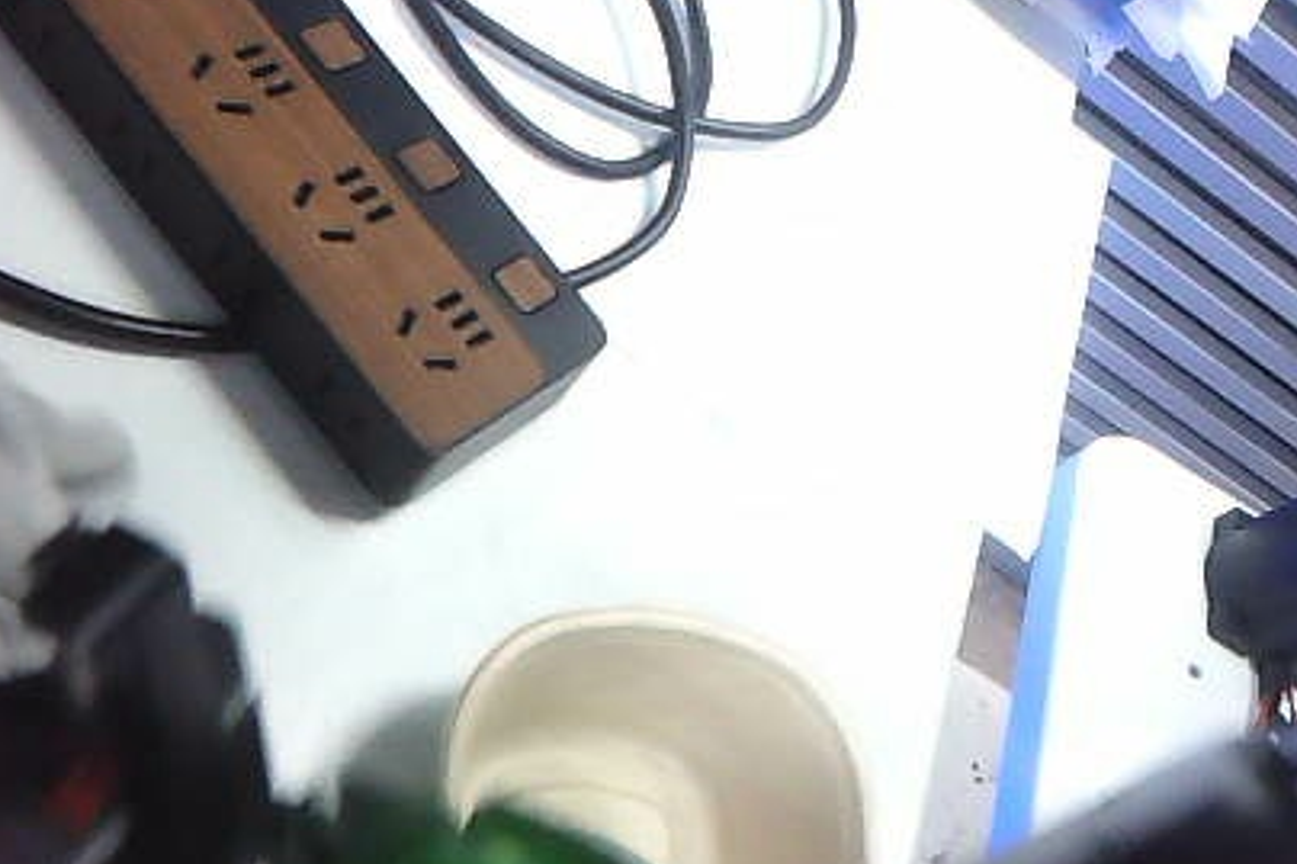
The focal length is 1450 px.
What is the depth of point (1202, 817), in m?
0.18
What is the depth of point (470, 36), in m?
0.47
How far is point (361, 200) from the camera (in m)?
0.38
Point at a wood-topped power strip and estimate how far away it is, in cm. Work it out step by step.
Position in the image: (367, 264)
Opposite edges: (148, 214), (368, 37)
Span in pixels = sqrt((368 - 148)**2 + (214 - 37)**2) = 282 px
Actual span ~ 7.5 cm
Depth = focal length * actual span / span in pixels = 1450 * 7.5 / 282 = 38.6 cm
